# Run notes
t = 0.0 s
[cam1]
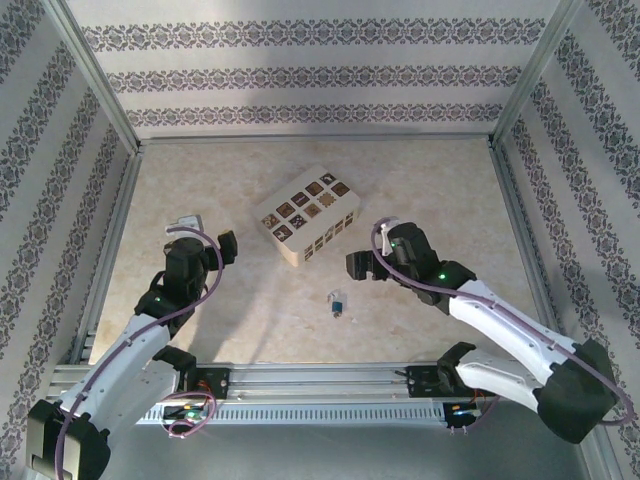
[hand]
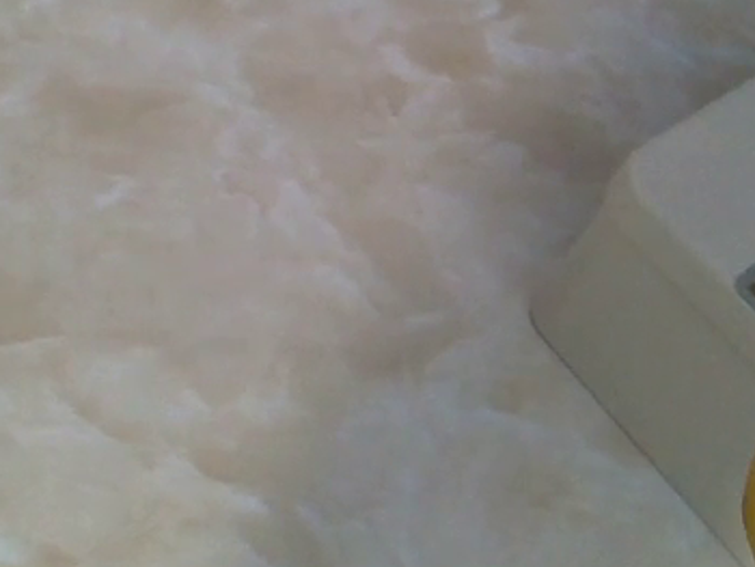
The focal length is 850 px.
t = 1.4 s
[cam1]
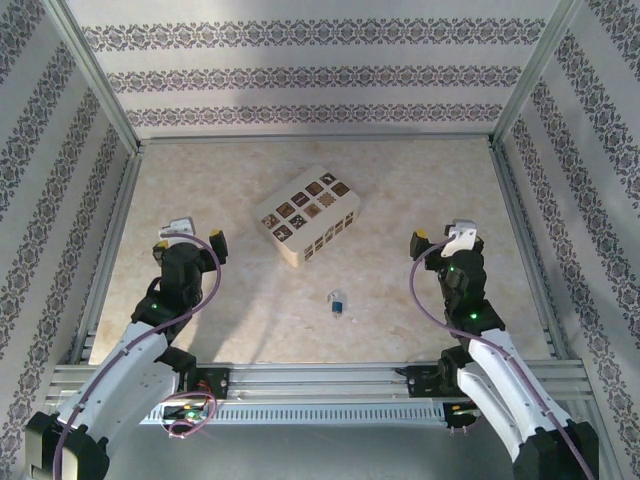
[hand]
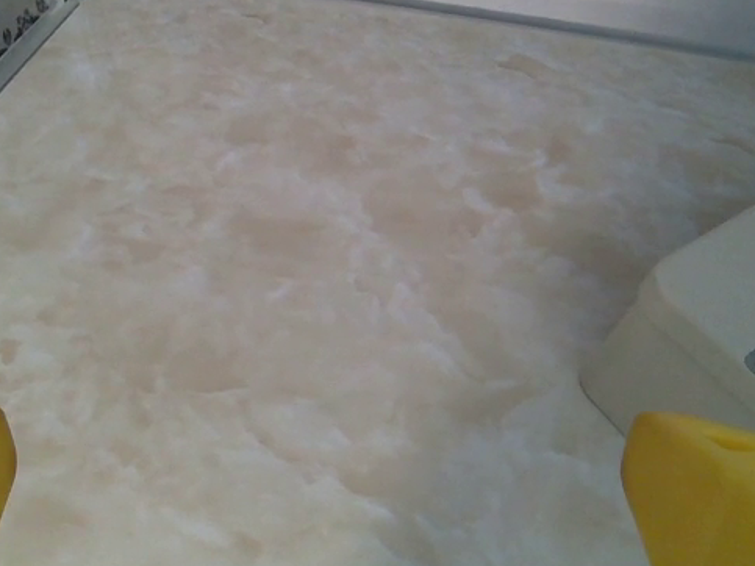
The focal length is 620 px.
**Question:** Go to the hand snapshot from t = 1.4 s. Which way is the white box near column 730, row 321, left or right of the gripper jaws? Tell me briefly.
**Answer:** Right!

